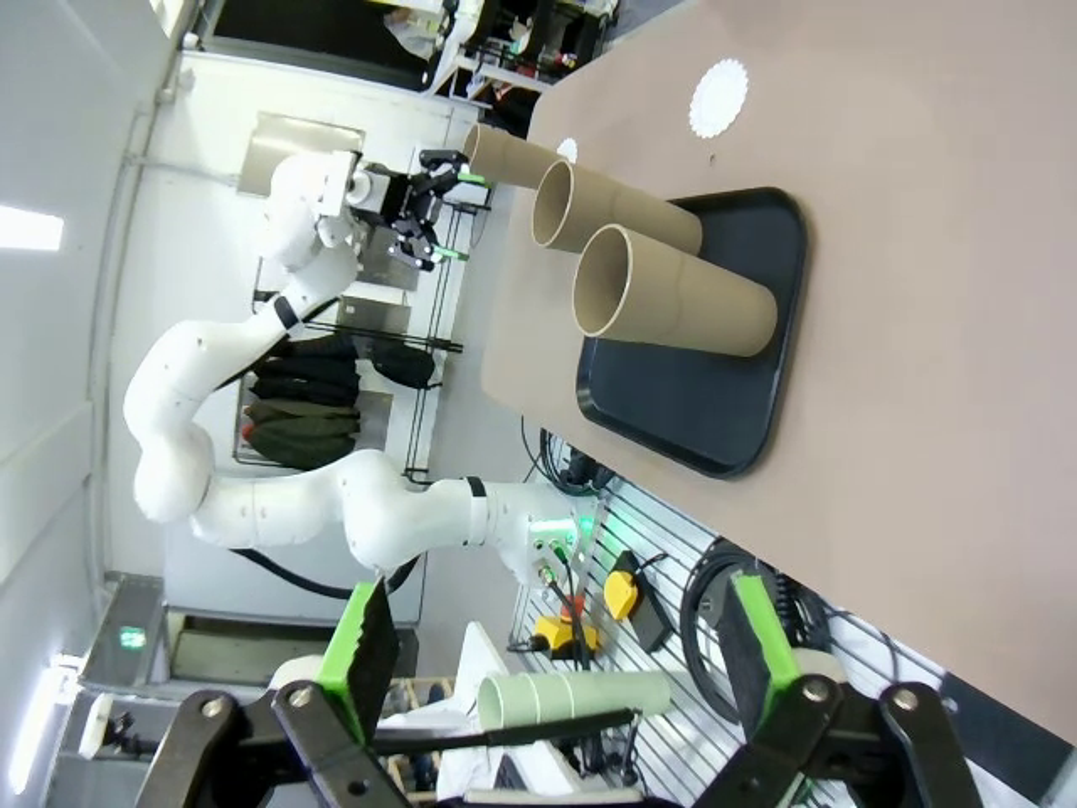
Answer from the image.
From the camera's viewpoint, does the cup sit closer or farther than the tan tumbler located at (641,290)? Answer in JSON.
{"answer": "farther"}

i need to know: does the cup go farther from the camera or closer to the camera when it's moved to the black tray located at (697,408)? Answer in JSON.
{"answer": "closer"}

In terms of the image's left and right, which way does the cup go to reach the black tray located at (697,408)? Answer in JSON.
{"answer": "right"}

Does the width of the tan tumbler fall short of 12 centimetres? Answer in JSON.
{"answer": true}

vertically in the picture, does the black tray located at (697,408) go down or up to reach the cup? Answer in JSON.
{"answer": "up"}

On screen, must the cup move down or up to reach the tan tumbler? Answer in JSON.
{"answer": "down"}

